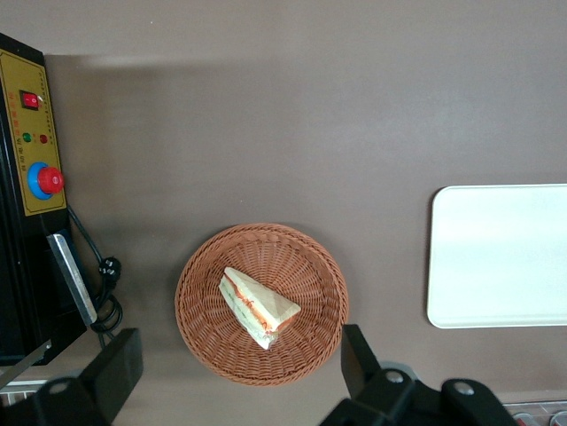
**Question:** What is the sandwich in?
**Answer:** The sandwich is in the round wicker basket.

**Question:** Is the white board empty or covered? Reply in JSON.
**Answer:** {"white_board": "empty"}

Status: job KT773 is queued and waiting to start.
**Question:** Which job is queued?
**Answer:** The queued job is KT773.

**Question:** Ignore everything else; how wide is the basket at (x=300, y=266)?
**Answer:** 293 mm

**Question:** How far apart, point to point, are the basket at (x=300, y=266) and the sandwich at (x=255, y=306)?
**Answer:** 117 mm

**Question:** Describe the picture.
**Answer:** A wrapped sandwich sits in a round wicker basket on a grey surface, between a black machine with a yellow control panel and a plain white board.

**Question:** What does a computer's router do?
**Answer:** Directs data between networks

